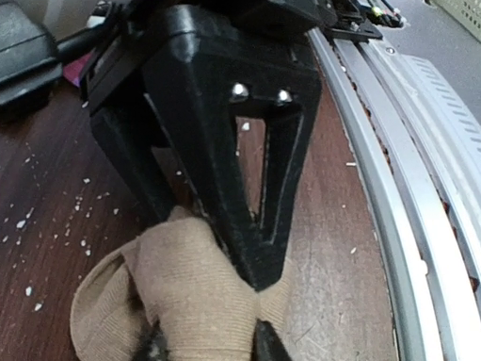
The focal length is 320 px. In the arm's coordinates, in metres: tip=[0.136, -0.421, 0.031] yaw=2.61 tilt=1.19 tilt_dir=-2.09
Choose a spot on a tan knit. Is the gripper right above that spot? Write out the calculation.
Tan knit: pixel (199, 297)
Going straight down, the gripper lands at: (209, 335)
Offset right in the picture ≈ -0.002 m
Offset up in the picture ≈ 0.006 m
Picture right, in the arm's axes = (cos(yaw), sin(yaw)) = (cos(2.61), sin(2.61)) = (-0.862, 0.507)
Picture up, in the arm's axes = (-sin(yaw), cos(yaw)) = (-0.507, -0.862)
Move = offset right × picture right + offset up × picture up = -0.002 × (-0.862, 0.507) + 0.006 × (-0.507, -0.862) = (-0.001, -0.006) m
Goal = tip + move = (0.136, -0.421) + (-0.001, -0.006) = (0.135, -0.427) m
Length of the move = √((-0.001)² + (-0.006)²) = 0.006 m
Lined up (within 0.02 m)? 0.006 < 0.02, so yes
